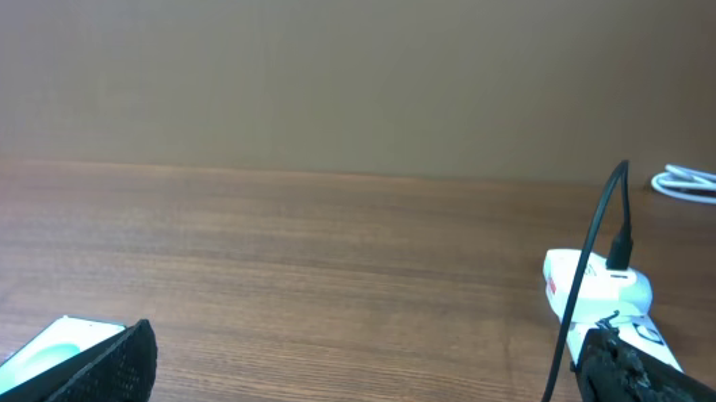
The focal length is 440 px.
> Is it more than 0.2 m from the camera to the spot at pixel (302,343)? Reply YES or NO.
YES
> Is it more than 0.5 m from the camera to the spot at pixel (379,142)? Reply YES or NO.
YES
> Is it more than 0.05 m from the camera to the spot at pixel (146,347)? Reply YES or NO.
YES
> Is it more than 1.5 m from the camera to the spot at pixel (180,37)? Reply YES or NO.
NO
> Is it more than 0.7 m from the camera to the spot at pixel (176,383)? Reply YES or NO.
NO
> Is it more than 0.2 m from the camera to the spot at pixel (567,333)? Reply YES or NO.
YES
